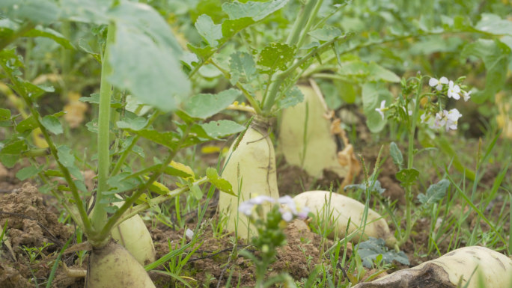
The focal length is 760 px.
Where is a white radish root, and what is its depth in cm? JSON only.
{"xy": [250, 178], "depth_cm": 92.6}
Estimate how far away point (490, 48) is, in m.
1.17
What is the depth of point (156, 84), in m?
0.53
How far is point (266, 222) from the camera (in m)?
0.62
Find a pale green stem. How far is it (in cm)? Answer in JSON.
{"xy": [104, 135], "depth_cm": 71.5}
